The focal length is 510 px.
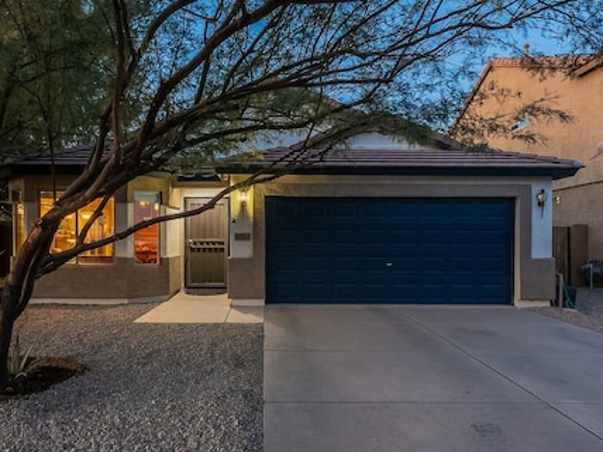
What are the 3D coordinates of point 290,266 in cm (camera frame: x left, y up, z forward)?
(25, -91, 1130)

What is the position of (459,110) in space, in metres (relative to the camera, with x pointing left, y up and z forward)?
(-1.79, 1.31, 6.04)

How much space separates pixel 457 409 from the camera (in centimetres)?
486

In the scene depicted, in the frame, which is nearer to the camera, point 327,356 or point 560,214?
point 327,356

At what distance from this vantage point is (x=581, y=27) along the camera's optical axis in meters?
5.05

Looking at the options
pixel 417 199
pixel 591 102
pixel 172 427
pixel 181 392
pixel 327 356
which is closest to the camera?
pixel 172 427

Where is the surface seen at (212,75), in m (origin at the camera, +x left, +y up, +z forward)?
(1.06, 1.76, 6.03)

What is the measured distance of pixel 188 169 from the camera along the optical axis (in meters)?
7.14

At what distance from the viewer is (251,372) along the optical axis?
596 centimetres

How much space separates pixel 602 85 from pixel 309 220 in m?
10.8

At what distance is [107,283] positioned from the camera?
37.0 ft

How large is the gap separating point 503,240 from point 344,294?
371cm

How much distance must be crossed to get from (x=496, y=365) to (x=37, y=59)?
238 inches

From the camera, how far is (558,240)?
14.4 metres

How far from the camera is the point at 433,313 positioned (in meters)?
10.4

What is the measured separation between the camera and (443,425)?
175 inches

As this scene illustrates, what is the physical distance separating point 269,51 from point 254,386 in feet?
12.0

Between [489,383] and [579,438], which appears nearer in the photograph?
[579,438]

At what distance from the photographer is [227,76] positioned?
555 cm

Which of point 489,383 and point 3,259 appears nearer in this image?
point 489,383

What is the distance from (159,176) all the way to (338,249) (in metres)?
4.42

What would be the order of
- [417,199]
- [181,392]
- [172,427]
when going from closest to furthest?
[172,427] → [181,392] → [417,199]

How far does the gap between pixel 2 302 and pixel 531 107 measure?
605cm
